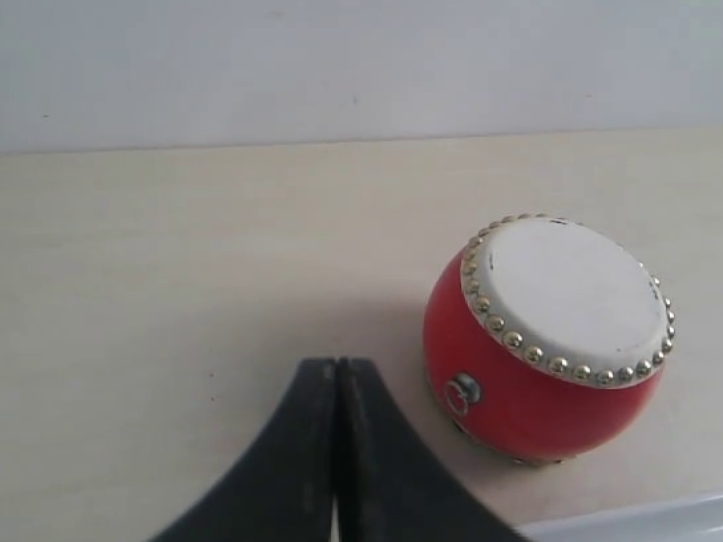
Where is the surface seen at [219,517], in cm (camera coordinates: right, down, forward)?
(-1.5, 2.6, 7.0)

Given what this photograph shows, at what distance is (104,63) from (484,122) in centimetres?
37.9

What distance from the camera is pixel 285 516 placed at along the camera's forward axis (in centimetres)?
7.1

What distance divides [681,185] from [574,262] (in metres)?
0.356

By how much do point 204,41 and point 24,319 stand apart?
10.02 inches

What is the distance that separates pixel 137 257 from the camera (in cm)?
48.8

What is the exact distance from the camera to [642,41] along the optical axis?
0.669m

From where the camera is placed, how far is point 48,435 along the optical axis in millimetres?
382

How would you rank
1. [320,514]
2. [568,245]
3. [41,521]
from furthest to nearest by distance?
1. [568,245]
2. [41,521]
3. [320,514]

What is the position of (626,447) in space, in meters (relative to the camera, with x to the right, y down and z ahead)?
(0.177, 0.117, 0.456)

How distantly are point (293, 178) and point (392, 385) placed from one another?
226mm

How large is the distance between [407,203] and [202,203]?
7.16 inches

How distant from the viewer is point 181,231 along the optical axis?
51.4 centimetres

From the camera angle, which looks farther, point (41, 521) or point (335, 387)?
point (41, 521)

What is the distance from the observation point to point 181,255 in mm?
496

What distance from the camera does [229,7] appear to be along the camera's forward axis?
0.506 metres

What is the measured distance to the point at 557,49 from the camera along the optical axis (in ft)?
2.109

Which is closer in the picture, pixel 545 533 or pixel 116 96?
pixel 545 533

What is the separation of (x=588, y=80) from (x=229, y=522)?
0.703m

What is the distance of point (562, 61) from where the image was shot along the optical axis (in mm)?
657

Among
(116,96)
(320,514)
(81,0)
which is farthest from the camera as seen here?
(116,96)

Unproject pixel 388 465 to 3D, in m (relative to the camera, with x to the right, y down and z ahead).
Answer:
(0.003, 0.024, 0.083)

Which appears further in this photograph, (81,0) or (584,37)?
(584,37)
